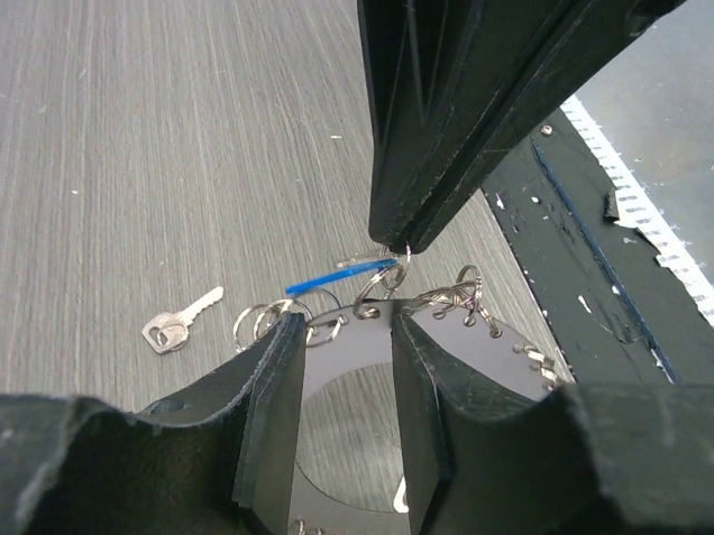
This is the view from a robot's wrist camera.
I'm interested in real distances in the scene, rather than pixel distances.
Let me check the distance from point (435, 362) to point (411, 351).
Roughly 1.0 cm in a straight line.

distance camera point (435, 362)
It's roughly 9.8 cm from the lens.

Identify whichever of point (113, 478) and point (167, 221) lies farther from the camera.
Point (167, 221), it's more distant.

